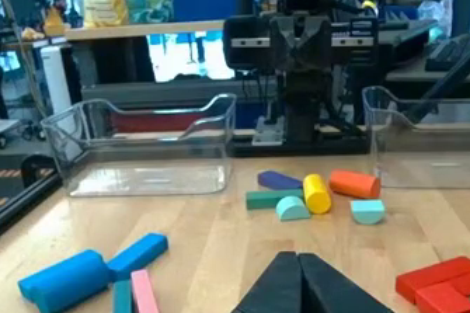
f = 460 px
### Imagine wiping the image blank with a sideways stroke beginning at the left border. Does the blue bar block at pixel 150,246 vanish ahead of the centre point?
yes

### Which side of the narrow yellow block at pixel 316,194 would I tap, right or left as seen in the image, to move it farther from the blue bar block at pixel 150,246?
left

